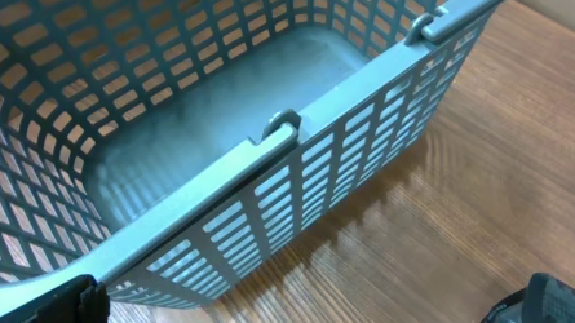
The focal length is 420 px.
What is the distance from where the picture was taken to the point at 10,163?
33.2 centimetres

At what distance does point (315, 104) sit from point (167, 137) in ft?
1.090

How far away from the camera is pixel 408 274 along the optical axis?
42.8 centimetres

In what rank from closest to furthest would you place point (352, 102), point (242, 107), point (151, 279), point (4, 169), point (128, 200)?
1. point (352, 102)
2. point (151, 279)
3. point (4, 169)
4. point (128, 200)
5. point (242, 107)

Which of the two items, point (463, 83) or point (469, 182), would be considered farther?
point (463, 83)

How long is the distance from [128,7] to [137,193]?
0.635 feet

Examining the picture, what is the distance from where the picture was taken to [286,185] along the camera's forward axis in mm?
278

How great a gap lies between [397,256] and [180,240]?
27.5 cm

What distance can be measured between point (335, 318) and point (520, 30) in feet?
1.586

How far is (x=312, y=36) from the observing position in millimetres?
557

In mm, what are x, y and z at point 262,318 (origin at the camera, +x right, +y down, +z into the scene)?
(-24, 155, 421)

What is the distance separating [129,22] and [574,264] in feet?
1.690

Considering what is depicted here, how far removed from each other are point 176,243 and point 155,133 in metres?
0.296

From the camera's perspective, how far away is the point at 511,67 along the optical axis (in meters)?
0.550

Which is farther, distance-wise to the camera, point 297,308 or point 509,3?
point 509,3

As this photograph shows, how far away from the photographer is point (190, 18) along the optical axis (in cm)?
45.7

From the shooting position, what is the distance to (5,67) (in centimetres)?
37.1

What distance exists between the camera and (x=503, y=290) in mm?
412

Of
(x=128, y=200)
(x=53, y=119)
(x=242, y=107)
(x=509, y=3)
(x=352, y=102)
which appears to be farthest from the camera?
(x=509, y=3)

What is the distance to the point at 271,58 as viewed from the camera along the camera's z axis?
545 mm

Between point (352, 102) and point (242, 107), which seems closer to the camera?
point (352, 102)

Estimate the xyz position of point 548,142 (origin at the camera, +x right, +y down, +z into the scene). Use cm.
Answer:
(31.9, -2.3, 48.9)

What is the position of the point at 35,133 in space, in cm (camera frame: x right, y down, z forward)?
(-23.8, -2.7, 41.0)
